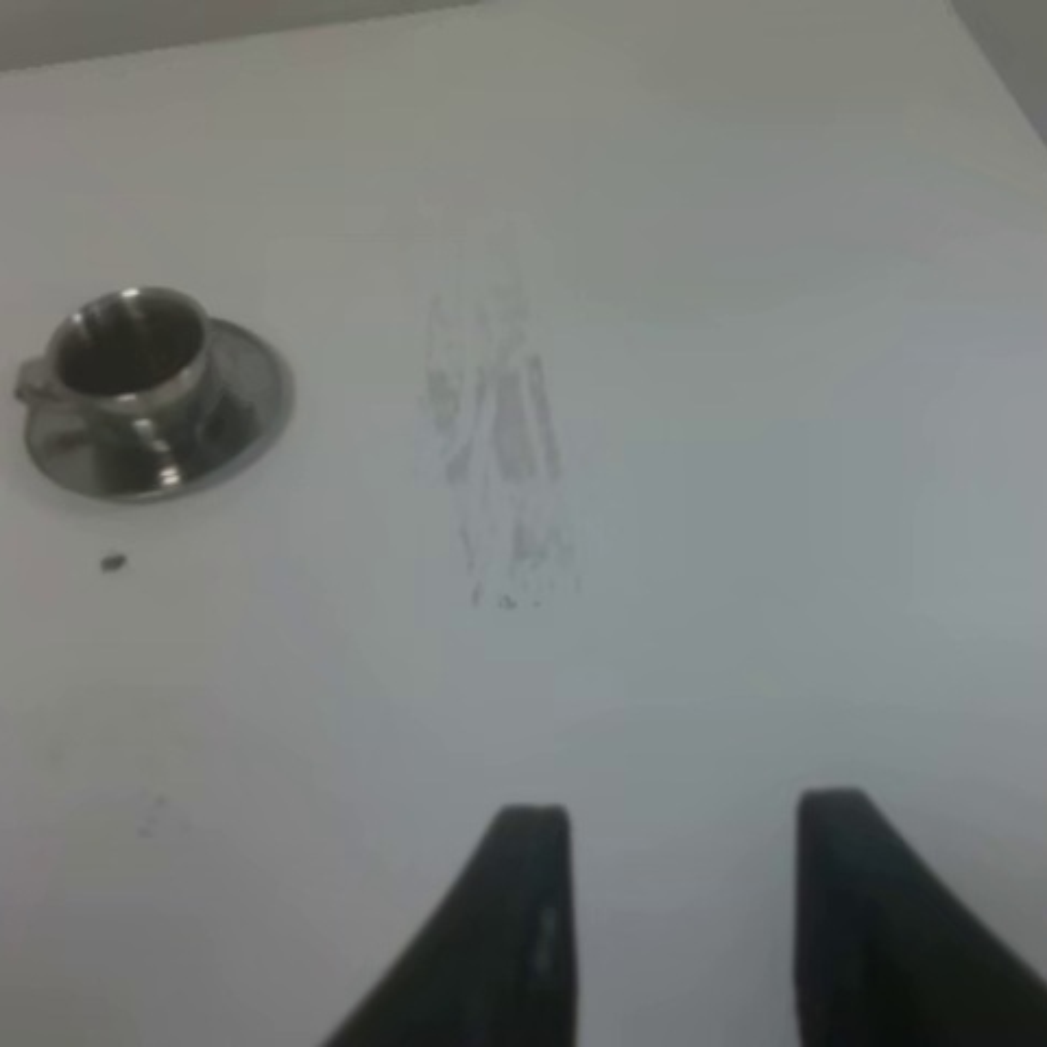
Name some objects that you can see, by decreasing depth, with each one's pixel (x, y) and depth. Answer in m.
1. metal saucer: [254, 406], 0.484 m
2. metal cup: [136, 365], 0.478 m

